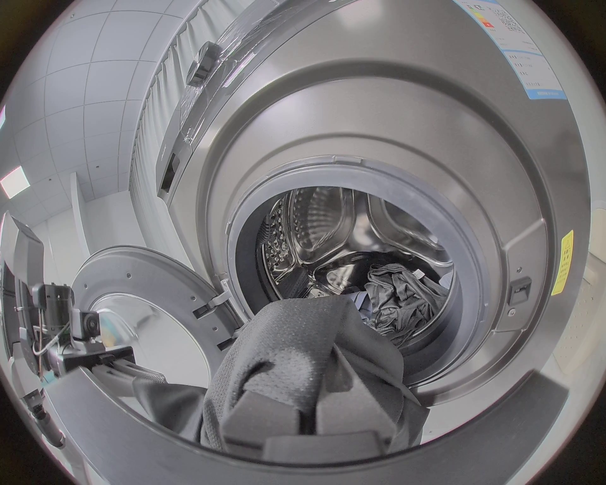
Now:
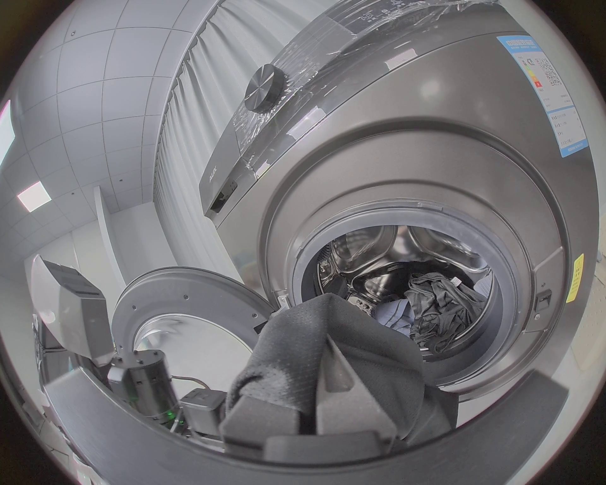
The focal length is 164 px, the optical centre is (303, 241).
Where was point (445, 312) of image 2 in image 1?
[405, 306]
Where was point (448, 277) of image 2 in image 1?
[410, 269]
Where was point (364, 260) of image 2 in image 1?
[325, 250]
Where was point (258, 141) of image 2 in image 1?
[194, 113]
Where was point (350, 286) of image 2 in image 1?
[312, 278]
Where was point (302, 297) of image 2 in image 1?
[240, 280]
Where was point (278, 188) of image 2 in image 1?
[209, 159]
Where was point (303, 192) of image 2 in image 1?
[229, 160]
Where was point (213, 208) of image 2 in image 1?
[164, 188]
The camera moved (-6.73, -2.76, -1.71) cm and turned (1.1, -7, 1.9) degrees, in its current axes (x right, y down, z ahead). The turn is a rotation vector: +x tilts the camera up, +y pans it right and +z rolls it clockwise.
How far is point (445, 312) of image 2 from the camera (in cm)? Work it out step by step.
Same point in image 1: (405, 306)
Lens distortion: too large to triangulate
Depth ~ 26.3 cm
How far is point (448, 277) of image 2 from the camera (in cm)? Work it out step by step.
Same point in image 1: (410, 269)
Lens distortion: too large to triangulate
Depth ~ 31.4 cm
